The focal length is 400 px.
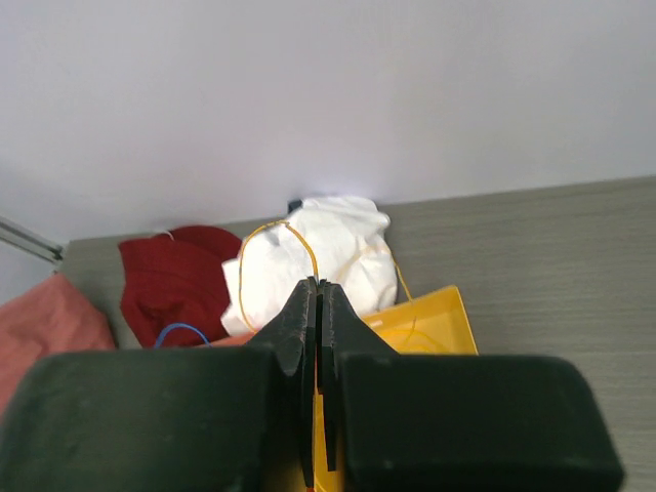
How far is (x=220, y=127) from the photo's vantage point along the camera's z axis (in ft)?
1.406

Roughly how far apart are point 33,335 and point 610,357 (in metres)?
0.670

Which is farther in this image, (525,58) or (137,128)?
(137,128)

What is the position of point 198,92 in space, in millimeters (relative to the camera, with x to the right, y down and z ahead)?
(-127, -148, 386)

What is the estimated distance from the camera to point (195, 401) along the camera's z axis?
0.032 m

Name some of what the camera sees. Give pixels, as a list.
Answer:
- thin yellow cable (300, 239)

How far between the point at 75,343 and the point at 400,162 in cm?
48.6

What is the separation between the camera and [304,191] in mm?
527

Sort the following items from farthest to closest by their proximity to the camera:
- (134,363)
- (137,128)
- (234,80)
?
(137,128), (234,80), (134,363)

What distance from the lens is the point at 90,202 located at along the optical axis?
594mm

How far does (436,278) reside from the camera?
1.557 ft

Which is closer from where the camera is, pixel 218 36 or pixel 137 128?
pixel 218 36

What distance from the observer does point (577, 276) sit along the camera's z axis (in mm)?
425

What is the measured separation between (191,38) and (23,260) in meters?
0.602

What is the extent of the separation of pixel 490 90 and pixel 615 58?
0.095m

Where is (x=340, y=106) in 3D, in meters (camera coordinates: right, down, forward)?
(0.011, -0.135, 0.389)

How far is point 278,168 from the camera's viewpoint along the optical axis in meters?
0.487

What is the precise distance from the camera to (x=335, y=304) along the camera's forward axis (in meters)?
0.116
